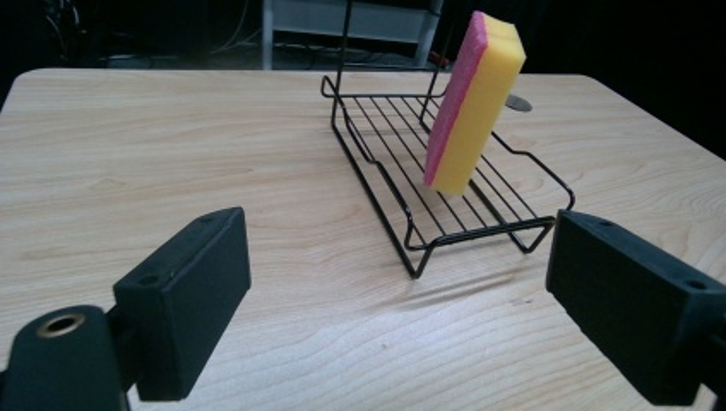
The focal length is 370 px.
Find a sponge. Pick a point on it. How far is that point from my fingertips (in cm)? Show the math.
Where the fingertips would meet: pixel (394, 230), depth ≈ 11.4 cm
Sponge: pixel (490, 60), depth ≈ 21.2 cm
Forward = object depth − fingertip depth = 21.2 − 11.4 = 9.8 cm
Right of the fingertips ≈ 6.3 cm
Down from the fingertips ≈ -9.1 cm
Distance = √(forward² + right² + down²) = √(9.8² + 6.3² + (-9.1)²) = 14.8 cm
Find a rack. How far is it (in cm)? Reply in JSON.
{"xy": [382, 124], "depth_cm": 40.1}
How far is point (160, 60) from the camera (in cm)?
163.4
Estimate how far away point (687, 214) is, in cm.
39.3
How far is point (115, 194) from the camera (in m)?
0.262
